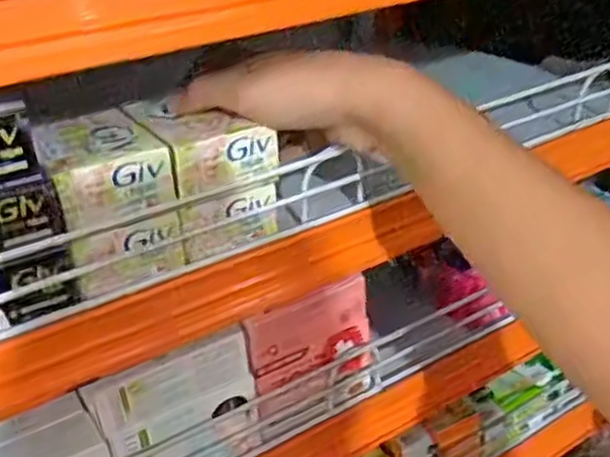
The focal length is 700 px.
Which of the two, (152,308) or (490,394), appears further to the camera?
(490,394)

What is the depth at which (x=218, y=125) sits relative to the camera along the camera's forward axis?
36.5 cm

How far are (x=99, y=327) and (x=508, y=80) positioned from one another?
0.525 metres

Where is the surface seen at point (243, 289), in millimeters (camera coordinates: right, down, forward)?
(-36, 35, 405)

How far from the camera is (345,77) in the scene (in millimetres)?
330

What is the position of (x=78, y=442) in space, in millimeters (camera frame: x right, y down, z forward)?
(-127, 120, 394)

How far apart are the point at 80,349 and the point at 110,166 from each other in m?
0.098

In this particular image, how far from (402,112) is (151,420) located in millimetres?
225

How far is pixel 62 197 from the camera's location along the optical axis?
0.326 m

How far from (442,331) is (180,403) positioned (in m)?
0.208

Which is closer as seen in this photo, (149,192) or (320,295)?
(149,192)

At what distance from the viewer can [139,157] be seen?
33.9cm

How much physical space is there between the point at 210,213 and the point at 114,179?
56 mm

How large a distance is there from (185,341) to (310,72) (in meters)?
0.165

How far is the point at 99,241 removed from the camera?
343 mm

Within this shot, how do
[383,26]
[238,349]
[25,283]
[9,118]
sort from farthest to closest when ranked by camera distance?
1. [383,26]
2. [238,349]
3. [25,283]
4. [9,118]

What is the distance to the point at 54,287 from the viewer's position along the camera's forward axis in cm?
33.7

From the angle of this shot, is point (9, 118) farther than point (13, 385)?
No

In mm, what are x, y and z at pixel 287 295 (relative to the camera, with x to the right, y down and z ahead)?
(-11, 41, 431)

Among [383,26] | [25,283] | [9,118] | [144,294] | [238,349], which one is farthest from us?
[383,26]

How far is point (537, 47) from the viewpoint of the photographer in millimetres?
673

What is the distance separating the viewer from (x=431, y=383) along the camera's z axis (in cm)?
53.1

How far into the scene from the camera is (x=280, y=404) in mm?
458
